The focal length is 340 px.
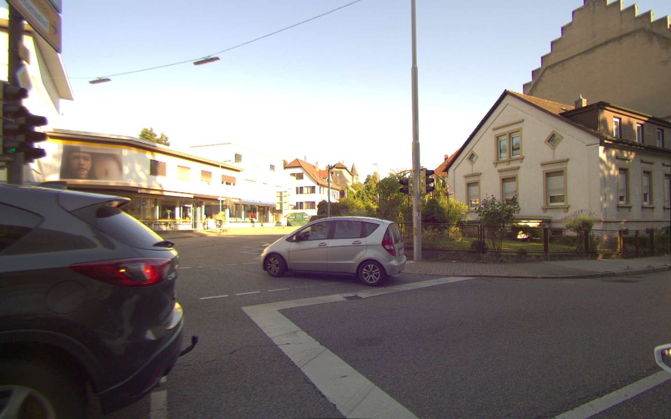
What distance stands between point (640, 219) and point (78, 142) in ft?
125

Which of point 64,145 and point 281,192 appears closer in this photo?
point 64,145

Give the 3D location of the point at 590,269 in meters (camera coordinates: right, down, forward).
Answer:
(7.83, 1.73, 10.67)

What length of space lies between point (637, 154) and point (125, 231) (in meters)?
27.1

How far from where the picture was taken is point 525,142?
2223 centimetres

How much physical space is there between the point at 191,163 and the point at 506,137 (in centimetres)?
2803

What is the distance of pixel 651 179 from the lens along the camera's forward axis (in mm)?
21558

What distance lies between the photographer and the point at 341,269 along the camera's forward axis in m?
8.22

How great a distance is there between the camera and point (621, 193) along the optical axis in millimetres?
20160

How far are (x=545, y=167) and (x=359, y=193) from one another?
151ft

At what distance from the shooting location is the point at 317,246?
8.39 meters

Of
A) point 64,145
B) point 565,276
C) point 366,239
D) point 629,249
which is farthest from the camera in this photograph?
point 64,145

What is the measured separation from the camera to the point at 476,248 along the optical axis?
1212cm

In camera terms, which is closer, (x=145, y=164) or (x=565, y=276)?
(x=565, y=276)

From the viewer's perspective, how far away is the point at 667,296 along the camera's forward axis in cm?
691

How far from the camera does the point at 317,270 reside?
8430 millimetres

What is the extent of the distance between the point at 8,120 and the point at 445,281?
9074 millimetres

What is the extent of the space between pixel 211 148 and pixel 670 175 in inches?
1696

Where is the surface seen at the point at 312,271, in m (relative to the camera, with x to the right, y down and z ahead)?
(-0.62, 1.40, 8.45)

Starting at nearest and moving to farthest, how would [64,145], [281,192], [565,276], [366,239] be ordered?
[366,239] → [565,276] → [64,145] → [281,192]

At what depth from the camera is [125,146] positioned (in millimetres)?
27185

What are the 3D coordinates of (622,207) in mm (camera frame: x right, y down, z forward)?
(16453, -256, 19890)
